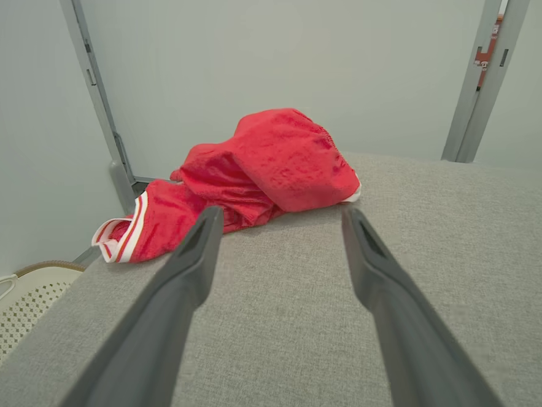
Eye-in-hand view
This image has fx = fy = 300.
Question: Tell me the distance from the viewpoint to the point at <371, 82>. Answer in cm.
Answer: Roughly 69.3 cm.

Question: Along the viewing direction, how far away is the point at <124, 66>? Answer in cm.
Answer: Roughly 83.1 cm.

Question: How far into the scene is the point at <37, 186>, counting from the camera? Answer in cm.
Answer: Roughly 58.0 cm.

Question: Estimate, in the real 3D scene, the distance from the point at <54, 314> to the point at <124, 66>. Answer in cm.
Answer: Roughly 77.7 cm.

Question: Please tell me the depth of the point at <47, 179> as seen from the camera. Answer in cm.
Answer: Roughly 59.7 cm.

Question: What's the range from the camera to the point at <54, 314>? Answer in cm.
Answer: Roughly 26.5 cm.

